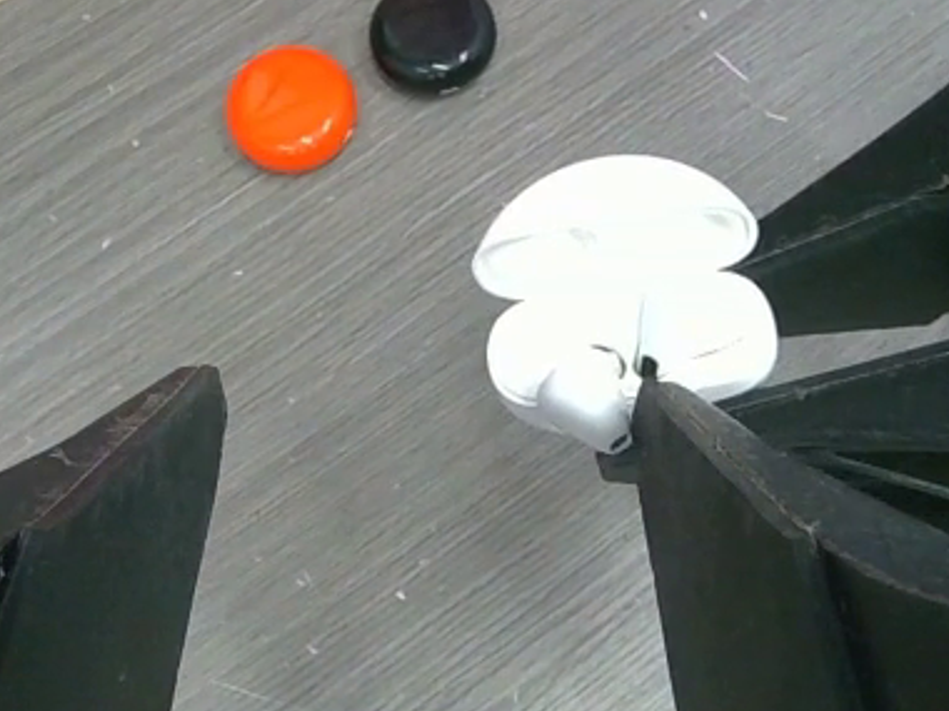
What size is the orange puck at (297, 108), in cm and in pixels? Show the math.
Actual size ≈ 4.8 cm
Edge pixels: (226, 108), (355, 108)
Size in pixels = 355 − 226 = 129 px
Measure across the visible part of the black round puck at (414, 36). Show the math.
Actual size ≈ 4.7 cm
Edge pixels: (370, 36), (495, 36)
Size in pixels = 495 − 370 = 125 px
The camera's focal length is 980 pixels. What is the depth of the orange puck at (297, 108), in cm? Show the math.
Depth = focal length × actual size ÷ size in pixels = 980 × 4.8 ÷ 129 = 36.5 cm
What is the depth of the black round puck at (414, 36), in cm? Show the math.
Depth = focal length × actual size ÷ size in pixels = 980 × 4.7 ÷ 125 = 36.8 cm
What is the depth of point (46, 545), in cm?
8.3
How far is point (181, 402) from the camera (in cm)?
12.8
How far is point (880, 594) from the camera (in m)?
0.07
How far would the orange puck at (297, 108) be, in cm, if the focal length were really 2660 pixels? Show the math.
Depth = focal length × actual size ÷ size in pixels = 2660 × 4.8 ÷ 129 = 99.0 cm
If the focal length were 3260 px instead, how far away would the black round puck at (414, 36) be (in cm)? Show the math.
Depth = focal length × actual size ÷ size in pixels = 3260 × 4.7 ÷ 125 = 122.6 cm
